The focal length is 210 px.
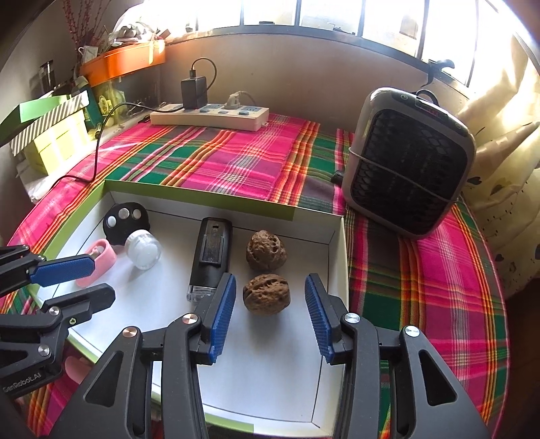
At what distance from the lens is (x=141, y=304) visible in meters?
0.13

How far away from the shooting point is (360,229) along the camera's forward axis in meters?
0.19

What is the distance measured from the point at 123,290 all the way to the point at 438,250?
1.037ft

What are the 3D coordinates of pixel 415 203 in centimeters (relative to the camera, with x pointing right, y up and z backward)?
(13.3, 2.1, -15.3)

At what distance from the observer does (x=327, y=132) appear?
362mm

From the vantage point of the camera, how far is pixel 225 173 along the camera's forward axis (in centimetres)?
23.9

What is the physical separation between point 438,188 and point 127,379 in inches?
8.90

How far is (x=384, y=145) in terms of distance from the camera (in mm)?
146

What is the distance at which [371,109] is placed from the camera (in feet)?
0.46

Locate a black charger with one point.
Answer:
(194, 93)

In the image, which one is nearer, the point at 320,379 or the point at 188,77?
the point at 320,379

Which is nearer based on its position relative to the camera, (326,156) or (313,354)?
(313,354)

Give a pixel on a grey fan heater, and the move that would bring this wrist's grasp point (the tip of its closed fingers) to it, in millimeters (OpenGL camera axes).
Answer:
(408, 162), offset (116, 90, -10)

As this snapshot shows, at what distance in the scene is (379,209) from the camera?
0.18 m

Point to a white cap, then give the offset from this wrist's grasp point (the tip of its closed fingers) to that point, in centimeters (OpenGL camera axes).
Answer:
(143,249), offset (-9.5, 1.9, -0.6)

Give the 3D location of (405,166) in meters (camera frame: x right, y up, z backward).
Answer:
(0.116, 0.051, -0.143)

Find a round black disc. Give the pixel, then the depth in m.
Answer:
(126, 220), 0.153 m

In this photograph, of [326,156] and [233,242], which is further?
[326,156]

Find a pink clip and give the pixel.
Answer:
[98, 258]

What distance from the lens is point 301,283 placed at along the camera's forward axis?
5.86 inches

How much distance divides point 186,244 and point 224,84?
1.520 ft

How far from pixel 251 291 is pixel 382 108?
0.17m
